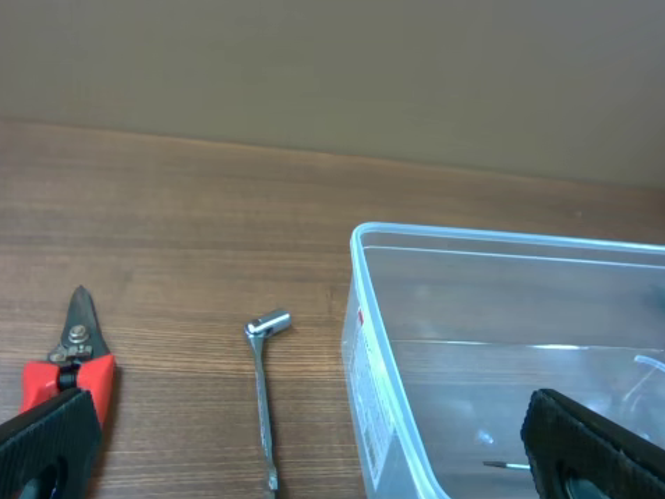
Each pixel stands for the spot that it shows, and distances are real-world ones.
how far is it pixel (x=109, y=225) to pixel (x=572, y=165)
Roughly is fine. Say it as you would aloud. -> Sixty-three centimetres
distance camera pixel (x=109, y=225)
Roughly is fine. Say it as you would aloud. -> Forty-one centimetres
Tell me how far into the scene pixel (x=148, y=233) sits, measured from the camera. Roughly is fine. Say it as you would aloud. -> Forty-one centimetres
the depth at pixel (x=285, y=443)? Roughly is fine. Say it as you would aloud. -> Twenty-six centimetres
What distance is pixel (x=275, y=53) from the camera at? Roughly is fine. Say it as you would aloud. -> Fifty-four centimetres
